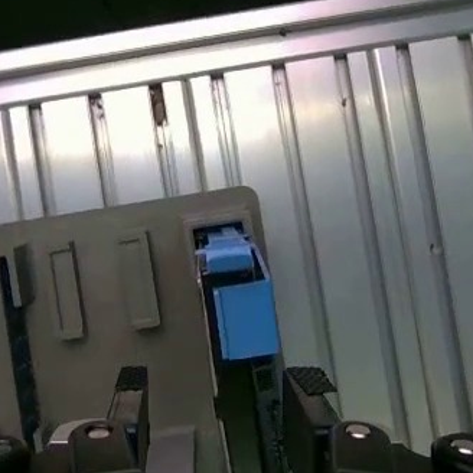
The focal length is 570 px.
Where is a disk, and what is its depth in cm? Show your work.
Pixel: (240, 300)
Edge pixels: (241, 285), (251, 359)
Size in pixels = √((251 − 241)² + (359 − 285)²) = 75 px
Real size ≈ 2.7 cm
Distance from the camera = focal length × real size ÷ size in pixels = 570 × 2.7 ÷ 75 = 20.5 cm
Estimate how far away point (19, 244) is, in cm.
35.8
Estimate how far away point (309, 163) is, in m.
0.36
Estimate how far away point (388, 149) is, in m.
0.36
